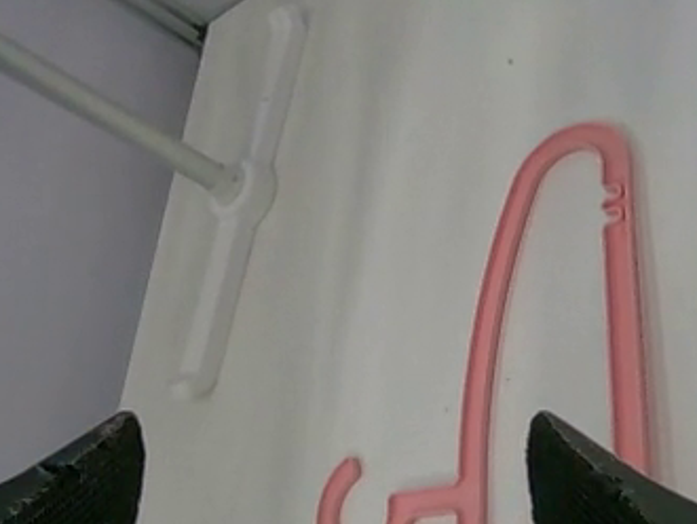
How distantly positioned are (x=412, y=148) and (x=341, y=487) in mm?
243

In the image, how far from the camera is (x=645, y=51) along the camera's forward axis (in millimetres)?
478

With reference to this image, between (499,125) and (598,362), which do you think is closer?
(598,362)

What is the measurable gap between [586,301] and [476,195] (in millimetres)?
121

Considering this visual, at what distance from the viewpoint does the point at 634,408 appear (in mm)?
390

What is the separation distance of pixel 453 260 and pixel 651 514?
43.2 cm

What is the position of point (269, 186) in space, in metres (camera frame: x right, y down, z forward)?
(-0.067, -0.063, 0.711)

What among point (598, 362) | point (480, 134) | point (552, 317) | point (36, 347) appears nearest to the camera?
point (598, 362)

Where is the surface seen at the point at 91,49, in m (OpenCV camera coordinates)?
(-0.280, -0.230, 0.918)

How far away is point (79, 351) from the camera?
0.84 meters

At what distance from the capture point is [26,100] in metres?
0.85

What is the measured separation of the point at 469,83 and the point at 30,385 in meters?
0.51

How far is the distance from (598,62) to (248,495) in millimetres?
371

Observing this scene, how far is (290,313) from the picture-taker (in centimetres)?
63.2

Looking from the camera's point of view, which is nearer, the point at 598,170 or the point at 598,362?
the point at 598,362

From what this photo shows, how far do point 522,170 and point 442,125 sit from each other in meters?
0.10

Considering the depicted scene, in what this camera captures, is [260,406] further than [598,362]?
Yes

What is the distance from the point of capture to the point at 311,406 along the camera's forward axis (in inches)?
22.48

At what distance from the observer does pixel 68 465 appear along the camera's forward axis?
11.1 cm

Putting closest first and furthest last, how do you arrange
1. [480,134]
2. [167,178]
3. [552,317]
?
[552,317] → [480,134] → [167,178]

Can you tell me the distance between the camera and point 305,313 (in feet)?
2.03

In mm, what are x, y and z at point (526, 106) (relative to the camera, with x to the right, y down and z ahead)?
(113, -98, 531)

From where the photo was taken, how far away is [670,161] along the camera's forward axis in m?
0.44
